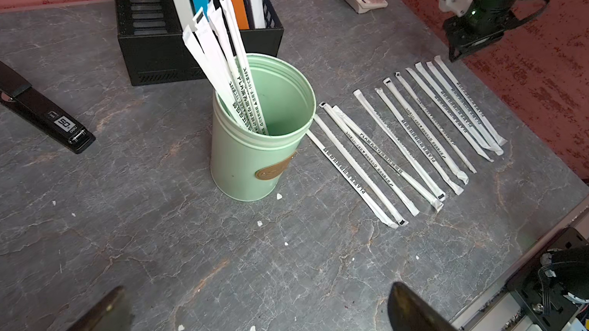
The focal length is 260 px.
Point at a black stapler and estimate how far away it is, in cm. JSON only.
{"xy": [19, 96], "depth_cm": 32.9}
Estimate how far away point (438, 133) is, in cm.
50.8
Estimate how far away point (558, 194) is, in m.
0.49
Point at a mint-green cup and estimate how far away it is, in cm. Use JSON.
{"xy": [250, 157], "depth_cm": 26.8}
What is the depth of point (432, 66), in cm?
61.0
